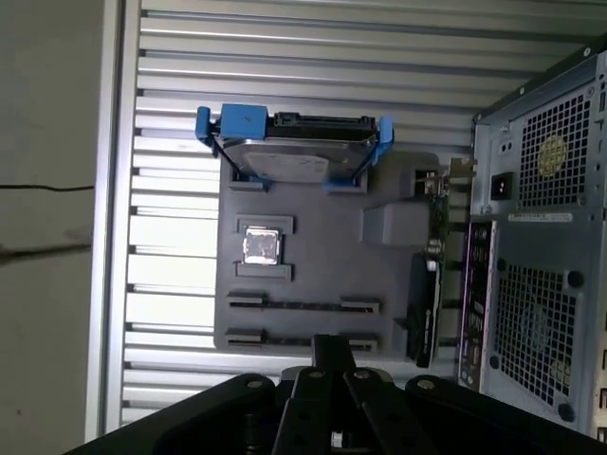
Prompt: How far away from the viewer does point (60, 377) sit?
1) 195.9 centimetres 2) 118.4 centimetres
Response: 2) 118.4 centimetres

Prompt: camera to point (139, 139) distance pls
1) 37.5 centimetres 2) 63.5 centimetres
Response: 1) 37.5 centimetres

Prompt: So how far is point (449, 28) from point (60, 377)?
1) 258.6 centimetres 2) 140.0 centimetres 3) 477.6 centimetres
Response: 2) 140.0 centimetres

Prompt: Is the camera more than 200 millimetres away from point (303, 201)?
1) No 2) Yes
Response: 2) Yes

